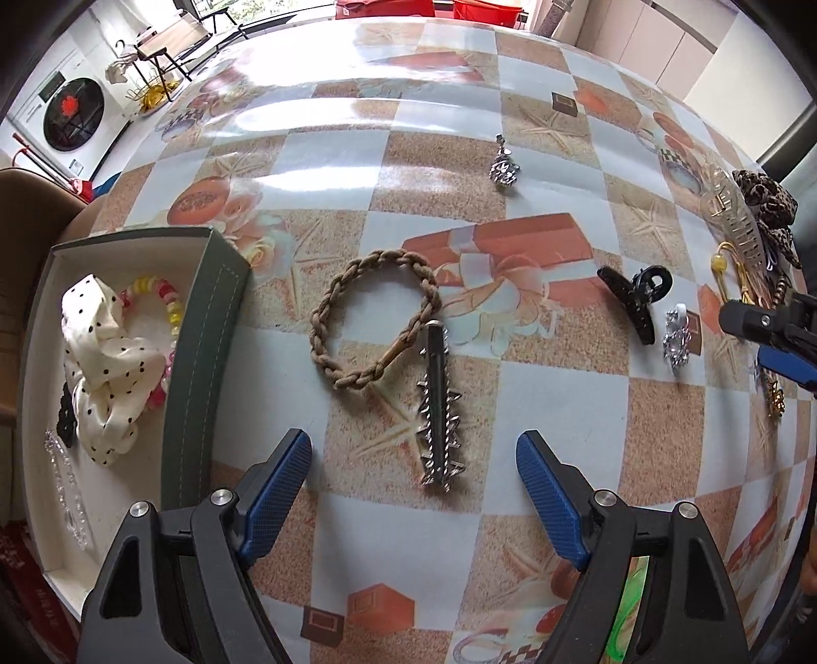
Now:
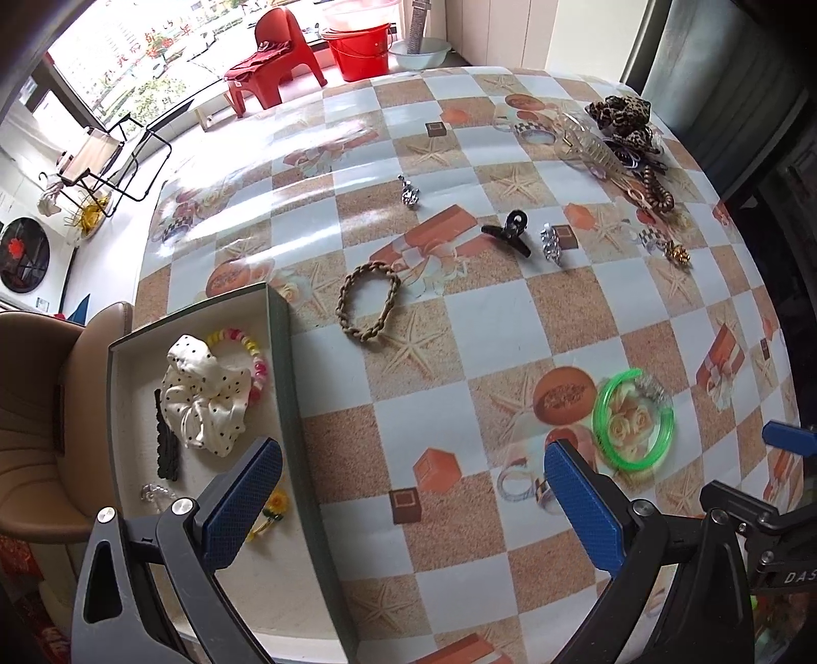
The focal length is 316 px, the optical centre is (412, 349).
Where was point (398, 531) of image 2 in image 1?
[303, 644]
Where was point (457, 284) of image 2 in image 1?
[531, 348]
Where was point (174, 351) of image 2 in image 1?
[64, 300]
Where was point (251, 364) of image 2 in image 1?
[167, 349]
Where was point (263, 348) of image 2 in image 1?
hidden
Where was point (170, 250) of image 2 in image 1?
[163, 145]
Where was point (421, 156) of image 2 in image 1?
[535, 126]
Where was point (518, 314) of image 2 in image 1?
[600, 434]
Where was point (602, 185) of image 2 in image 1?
[737, 276]
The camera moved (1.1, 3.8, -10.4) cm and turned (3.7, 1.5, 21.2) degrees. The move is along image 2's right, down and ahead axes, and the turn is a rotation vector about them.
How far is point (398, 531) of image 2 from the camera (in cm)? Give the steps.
Same point in image 1: (303, 644)
Lens distortion: too large to triangulate
Estimated depth ≈ 19.0 cm
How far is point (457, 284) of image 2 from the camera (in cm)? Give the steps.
Same point in image 1: (531, 348)
Lens distortion: small
With the camera's turn undone = (531, 348) rotated by (-3.7, -1.5, -21.2) degrees = (517, 327)
Parallax in x = 517 - 457 = 60 px
Pixels from centre = 517 - 412 = 105 px
Depth = (focal length * move right - pixels from centre * move ahead) / parallax = (316 * 1.1 - 105 * (-10.4)) / 60 = (347.6 - (-1092)) / 60 = 1439.6 / 60 = 24.0 cm
